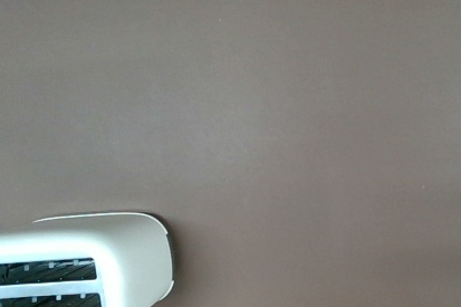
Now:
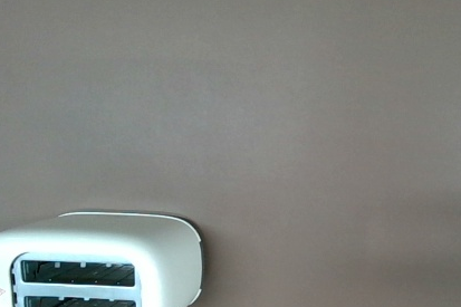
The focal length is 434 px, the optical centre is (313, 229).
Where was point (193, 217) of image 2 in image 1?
[159, 211]
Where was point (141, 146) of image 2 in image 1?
[101, 148]
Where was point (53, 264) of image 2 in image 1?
[22, 267]
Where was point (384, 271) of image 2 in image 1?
[351, 245]
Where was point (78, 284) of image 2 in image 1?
[44, 282]
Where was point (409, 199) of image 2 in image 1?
[366, 171]
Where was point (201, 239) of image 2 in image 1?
[168, 232]
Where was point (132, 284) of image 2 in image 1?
[94, 277]
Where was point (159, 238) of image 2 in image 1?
[118, 231]
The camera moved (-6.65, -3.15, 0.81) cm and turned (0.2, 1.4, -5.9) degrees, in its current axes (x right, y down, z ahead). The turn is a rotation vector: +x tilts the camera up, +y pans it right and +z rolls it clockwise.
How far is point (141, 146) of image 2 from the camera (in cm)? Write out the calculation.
In image 1: (101, 148)
Lens distortion: small
Corrected for the turn = (101, 148) rotated by (-0.2, -1.4, 5.9) degrees = (97, 126)
Shift in x = 97 − 141 = -44 px
Pixels from centre = 97 − 313 = -216 px
Depth = (focal length × move right − pixels from centre × move ahead) / shift = (434 × (-6.65) − (-216) × 0.81) / (-44) = (-2886.1 − (-174.96)) / (-44) = -2711.14 / (-44) = 61.6 cm
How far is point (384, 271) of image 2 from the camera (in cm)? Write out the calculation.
In image 1: (351, 245)
Lens distortion: small
Corrected for the turn = (351, 245) rotated by (-0.2, -1.4, 5.9) degrees = (338, 250)
Shift in x = 338 − 384 = -46 px
Pixels from centre = 338 − 313 = 25 px
Depth = (focal length × move right − pixels from centre × move ahead) / shift = (434 × (-6.65) − 25 × 0.81) / (-46) = (-2886.1 − 20.25) / (-46) = -2906.35 / (-46) = 63.2 cm
